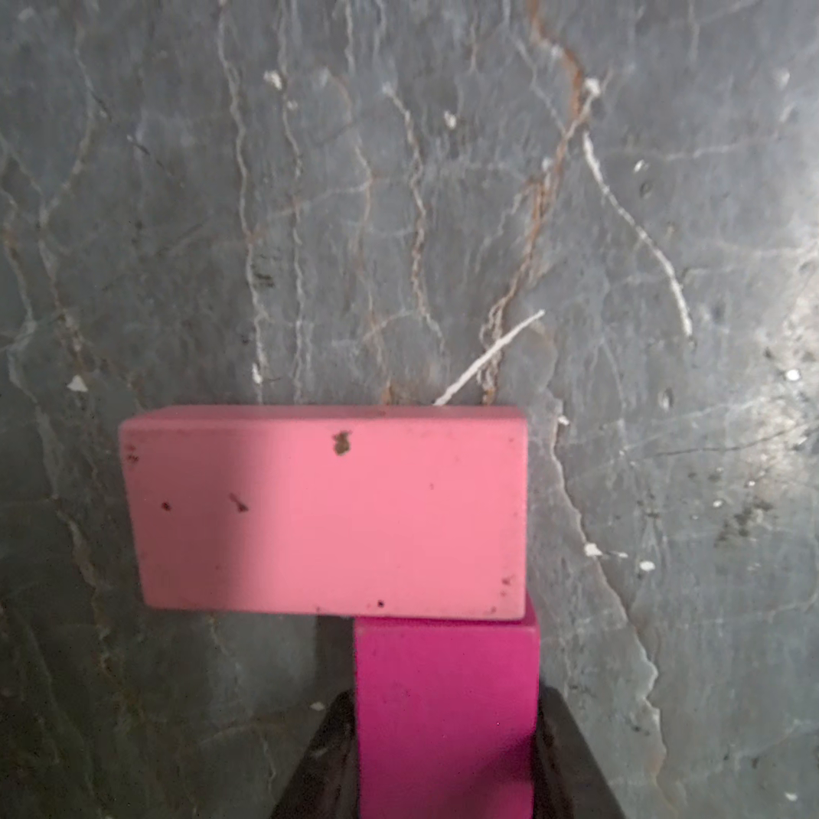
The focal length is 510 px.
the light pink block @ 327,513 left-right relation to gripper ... Left.
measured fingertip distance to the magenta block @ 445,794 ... 21 mm.
